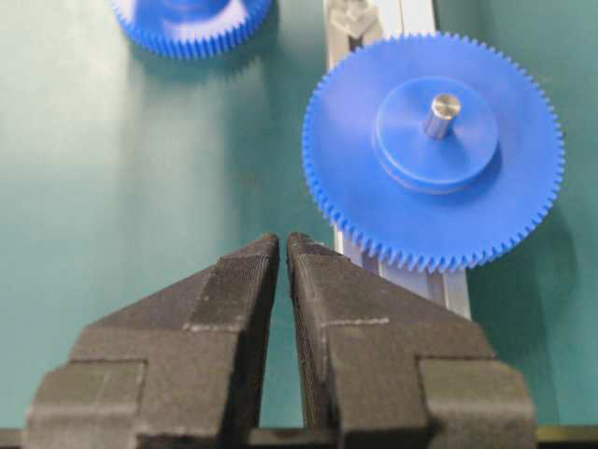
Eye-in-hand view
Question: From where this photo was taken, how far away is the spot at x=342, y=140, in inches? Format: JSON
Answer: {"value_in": 11.0}

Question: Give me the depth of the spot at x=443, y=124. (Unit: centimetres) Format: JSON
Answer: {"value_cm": 25.6}

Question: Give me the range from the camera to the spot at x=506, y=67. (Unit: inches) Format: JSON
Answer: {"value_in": 11.5}

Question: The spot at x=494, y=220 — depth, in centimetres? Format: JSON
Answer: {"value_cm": 26.6}

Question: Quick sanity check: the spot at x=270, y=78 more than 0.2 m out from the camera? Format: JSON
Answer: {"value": true}

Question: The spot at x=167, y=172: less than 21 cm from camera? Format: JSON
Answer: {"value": false}

